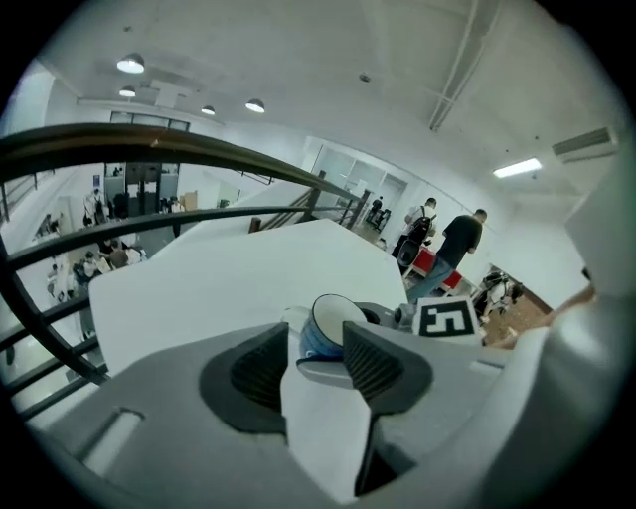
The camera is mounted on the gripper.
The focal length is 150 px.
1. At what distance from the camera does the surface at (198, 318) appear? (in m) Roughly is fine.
The depth is 0.19 m.
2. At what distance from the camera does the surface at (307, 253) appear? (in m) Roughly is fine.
The depth is 0.53 m.
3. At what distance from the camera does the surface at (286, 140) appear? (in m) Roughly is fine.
The depth is 3.93 m.
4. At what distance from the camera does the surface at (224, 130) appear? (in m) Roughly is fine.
The depth is 4.28 m.
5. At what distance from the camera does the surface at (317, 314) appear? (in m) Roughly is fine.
The depth is 0.18 m.
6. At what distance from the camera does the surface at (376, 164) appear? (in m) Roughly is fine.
The depth is 3.85 m.
